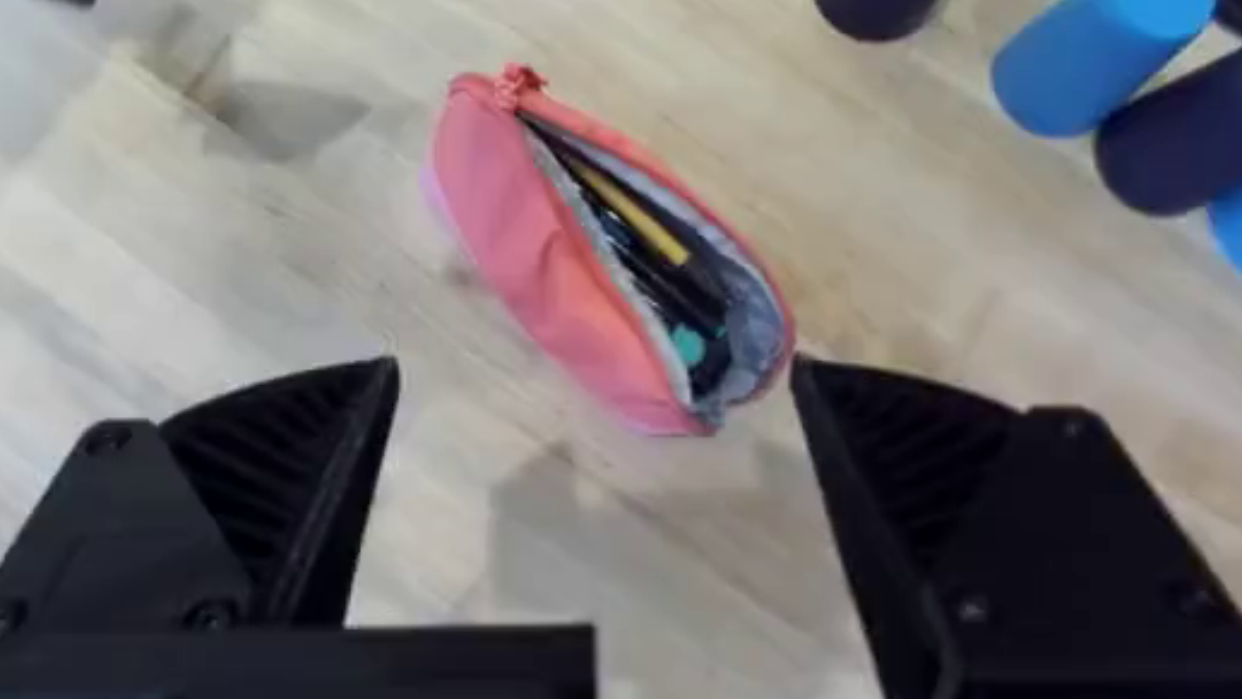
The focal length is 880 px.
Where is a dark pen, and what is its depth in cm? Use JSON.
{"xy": [671, 284], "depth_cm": 47.1}
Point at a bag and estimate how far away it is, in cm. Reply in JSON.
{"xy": [572, 277], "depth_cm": 43.5}
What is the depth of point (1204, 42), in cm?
54.1
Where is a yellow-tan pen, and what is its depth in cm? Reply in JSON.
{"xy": [628, 212], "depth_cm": 46.2}
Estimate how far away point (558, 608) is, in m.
0.47
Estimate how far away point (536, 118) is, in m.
0.43
